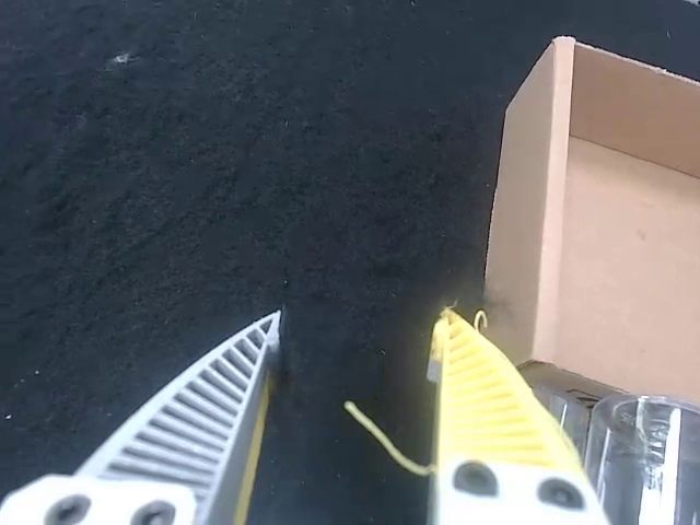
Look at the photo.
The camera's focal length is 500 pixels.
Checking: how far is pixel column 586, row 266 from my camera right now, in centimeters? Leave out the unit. 23.7
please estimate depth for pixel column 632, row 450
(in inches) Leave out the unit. 5.7
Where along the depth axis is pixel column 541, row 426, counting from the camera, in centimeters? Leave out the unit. 9.1
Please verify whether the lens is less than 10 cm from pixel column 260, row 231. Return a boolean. false
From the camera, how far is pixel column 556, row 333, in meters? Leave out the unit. 0.161
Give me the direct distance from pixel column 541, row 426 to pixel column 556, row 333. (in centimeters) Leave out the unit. 7.7
